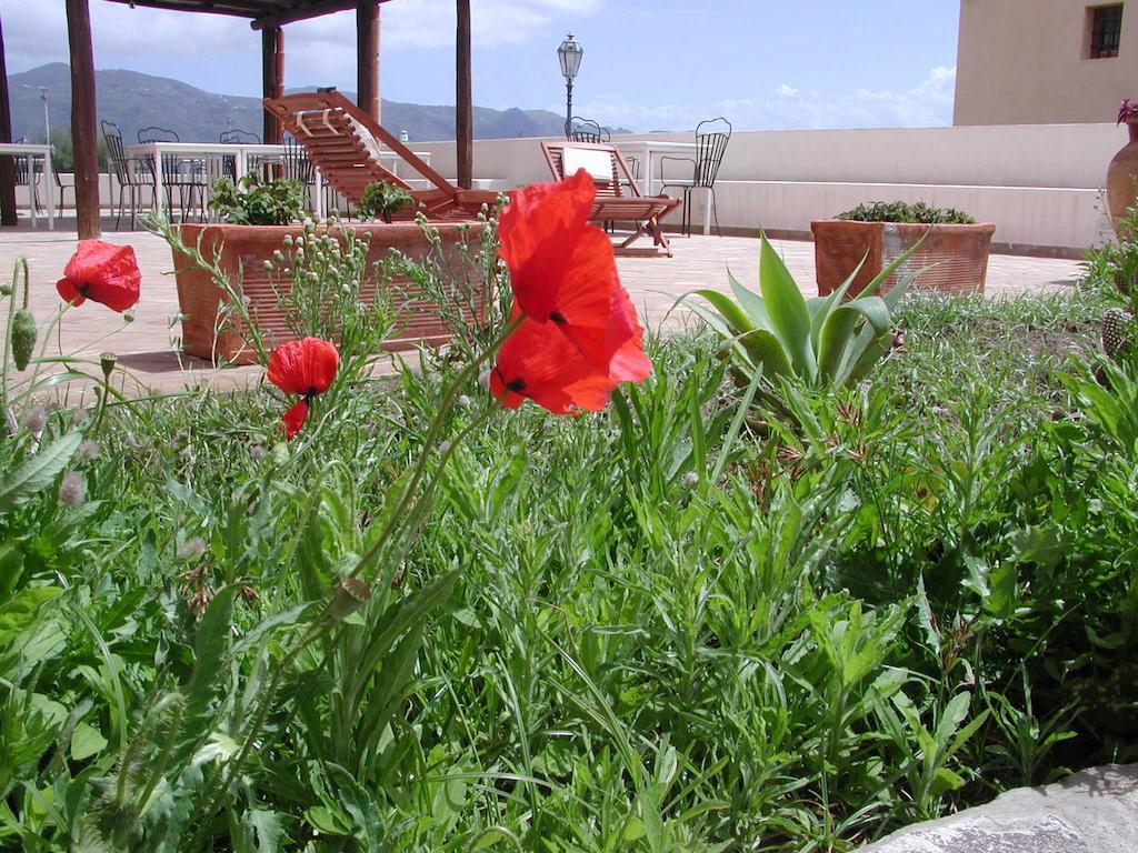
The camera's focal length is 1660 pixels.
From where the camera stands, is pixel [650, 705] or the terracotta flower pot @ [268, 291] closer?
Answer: pixel [650, 705]
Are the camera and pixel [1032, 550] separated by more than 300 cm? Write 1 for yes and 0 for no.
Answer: 1
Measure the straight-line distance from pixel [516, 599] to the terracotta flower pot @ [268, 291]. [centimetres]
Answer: approx. 150.6 cm
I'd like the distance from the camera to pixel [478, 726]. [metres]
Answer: approx. 3.518 m
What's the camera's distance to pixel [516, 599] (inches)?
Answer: approx. 138.4 in
